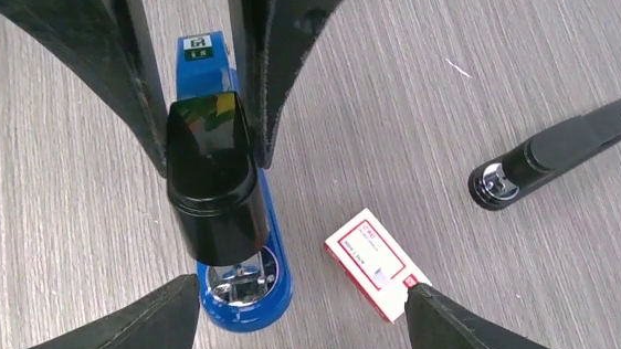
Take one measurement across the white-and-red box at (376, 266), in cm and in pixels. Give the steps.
Actual size ≈ 4.1 cm
Opposite edges: (356, 283), (401, 246)
Size in pixels = sqrt((401 - 356)^2 + (283 - 246)^2) = 58 px
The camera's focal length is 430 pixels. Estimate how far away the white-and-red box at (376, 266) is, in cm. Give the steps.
Depth = focal length * actual size / size in pixels = 430 * 4.1 / 58 = 30.4 cm
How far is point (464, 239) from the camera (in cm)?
31.3
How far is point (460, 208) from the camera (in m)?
0.319
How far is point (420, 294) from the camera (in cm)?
13.3
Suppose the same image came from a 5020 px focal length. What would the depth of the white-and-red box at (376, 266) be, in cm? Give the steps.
Depth = focal length * actual size / size in pixels = 5020 * 4.1 / 58 = 354.9 cm
